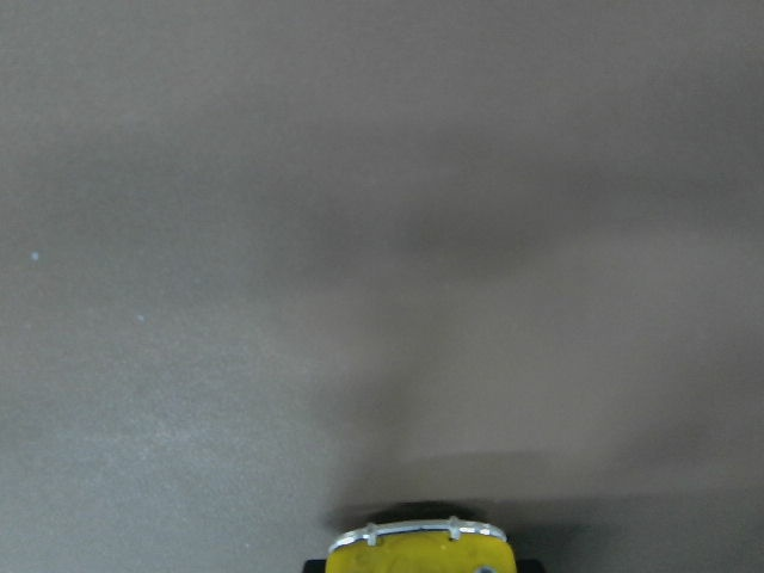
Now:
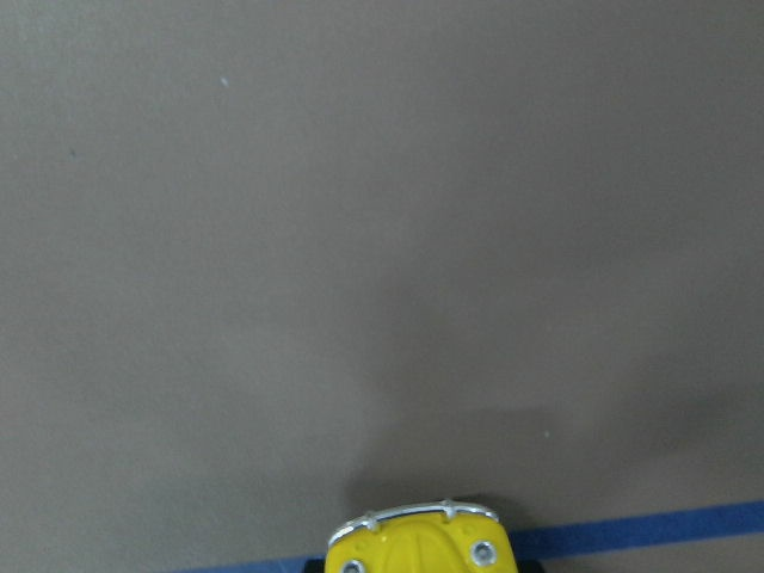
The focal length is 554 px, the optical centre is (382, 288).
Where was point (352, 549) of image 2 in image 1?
moved
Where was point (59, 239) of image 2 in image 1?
out of view
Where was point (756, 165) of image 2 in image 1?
out of view
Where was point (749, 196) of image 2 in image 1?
out of view
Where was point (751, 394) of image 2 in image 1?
out of view
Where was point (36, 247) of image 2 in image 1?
out of view
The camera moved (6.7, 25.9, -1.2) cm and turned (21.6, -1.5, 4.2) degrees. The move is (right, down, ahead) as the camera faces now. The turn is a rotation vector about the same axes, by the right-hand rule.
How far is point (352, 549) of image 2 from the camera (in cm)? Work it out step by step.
Match in image 1: it moved, so can't triangulate
Depth ≈ 13.8 cm
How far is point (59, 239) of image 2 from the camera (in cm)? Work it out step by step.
Match in image 1: out of view, so can't triangulate
Depth ≈ 15.2 cm
